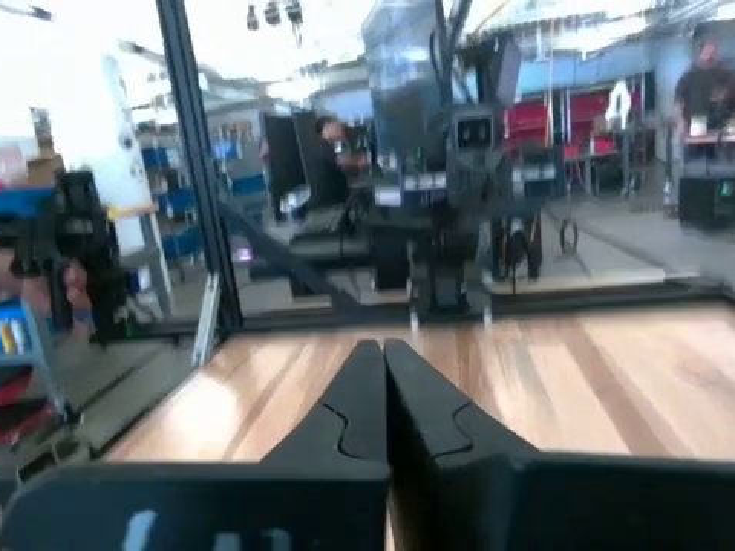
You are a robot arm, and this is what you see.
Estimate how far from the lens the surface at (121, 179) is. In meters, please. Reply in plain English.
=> Along the camera's viewing axis, the surface at (121, 179) is 3.793 m out.
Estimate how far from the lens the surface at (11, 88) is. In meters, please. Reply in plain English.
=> Along the camera's viewing axis, the surface at (11, 88) is 3.466 m out.
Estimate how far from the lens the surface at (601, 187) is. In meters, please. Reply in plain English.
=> Along the camera's viewing axis, the surface at (601, 187) is 4.374 m out.
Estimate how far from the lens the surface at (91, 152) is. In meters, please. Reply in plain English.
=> Along the camera's viewing axis, the surface at (91, 152) is 3.700 m out.
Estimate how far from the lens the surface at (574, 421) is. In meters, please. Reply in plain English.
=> Along the camera's viewing axis, the surface at (574, 421) is 0.472 m out.
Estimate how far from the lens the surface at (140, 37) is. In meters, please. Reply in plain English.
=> Along the camera's viewing axis, the surface at (140, 37) is 3.725 m out.
